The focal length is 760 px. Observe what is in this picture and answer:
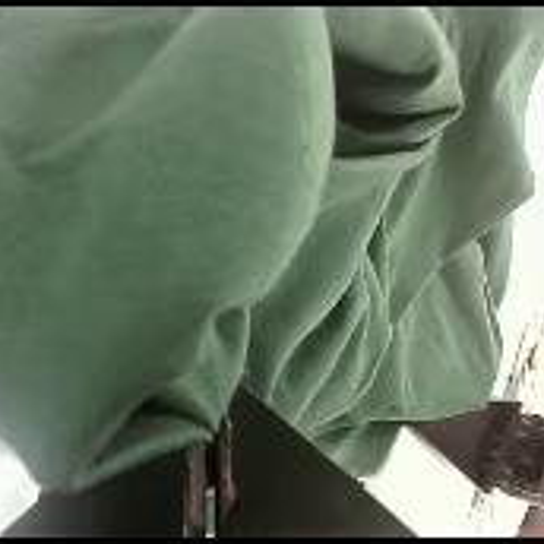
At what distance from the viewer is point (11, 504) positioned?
230 millimetres

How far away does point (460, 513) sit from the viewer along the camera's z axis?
0.854 m

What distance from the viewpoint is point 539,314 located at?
888 mm

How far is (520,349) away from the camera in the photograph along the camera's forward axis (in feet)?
2.821

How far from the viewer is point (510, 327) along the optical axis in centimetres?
78.5

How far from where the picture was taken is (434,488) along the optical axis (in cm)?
72.1

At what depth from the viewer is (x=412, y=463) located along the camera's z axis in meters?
0.628

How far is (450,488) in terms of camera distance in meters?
0.775

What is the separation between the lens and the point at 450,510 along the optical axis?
0.806 m
